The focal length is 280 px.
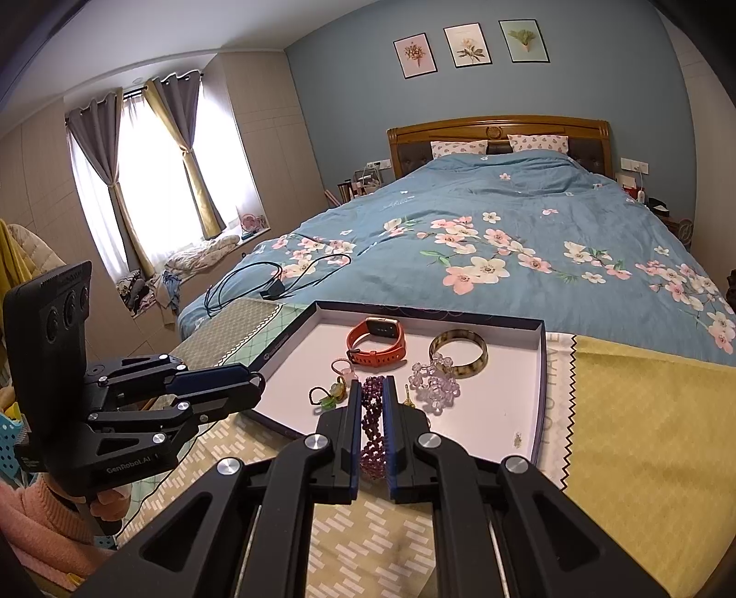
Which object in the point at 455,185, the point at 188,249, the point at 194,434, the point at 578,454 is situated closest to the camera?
the point at 194,434

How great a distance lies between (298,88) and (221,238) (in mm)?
1836

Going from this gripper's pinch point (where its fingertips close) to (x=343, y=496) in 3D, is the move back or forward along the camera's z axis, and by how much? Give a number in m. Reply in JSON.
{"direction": "back", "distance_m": 0.063}

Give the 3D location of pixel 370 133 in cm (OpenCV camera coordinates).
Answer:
(0.8, -170.9, 221.1)

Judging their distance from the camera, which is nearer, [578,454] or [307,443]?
[307,443]

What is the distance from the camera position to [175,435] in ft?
0.36

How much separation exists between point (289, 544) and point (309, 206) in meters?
3.03

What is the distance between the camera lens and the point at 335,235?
1.13 metres

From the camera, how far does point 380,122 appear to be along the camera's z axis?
2.09 metres

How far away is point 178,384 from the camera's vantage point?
15.1cm

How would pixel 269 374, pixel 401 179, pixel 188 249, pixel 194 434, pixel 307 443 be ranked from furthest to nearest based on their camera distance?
pixel 188 249 → pixel 401 179 → pixel 269 374 → pixel 194 434 → pixel 307 443

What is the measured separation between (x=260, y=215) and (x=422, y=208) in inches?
77.96

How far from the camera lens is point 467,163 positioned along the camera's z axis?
159.4 cm

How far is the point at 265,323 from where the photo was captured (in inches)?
17.67

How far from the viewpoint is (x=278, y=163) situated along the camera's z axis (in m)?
2.32

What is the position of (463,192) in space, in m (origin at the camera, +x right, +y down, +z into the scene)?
(0.405, -0.547, 1.089)

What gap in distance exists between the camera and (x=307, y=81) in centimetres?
209.9

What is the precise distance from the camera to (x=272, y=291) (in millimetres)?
795

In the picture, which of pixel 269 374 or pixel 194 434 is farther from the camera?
pixel 269 374

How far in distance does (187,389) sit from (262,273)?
2.653ft

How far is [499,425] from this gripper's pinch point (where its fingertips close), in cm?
14.6

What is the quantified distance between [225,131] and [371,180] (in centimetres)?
150.2

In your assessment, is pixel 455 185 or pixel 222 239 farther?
pixel 222 239

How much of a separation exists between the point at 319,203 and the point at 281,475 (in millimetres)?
3117

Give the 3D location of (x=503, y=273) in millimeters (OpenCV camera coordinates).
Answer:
(273, -93, 528)

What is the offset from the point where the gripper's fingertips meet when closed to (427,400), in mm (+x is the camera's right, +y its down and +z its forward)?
(53, 40, 122)

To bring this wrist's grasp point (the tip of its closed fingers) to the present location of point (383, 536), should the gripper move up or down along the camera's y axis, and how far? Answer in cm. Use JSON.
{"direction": "down", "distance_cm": 11.9}
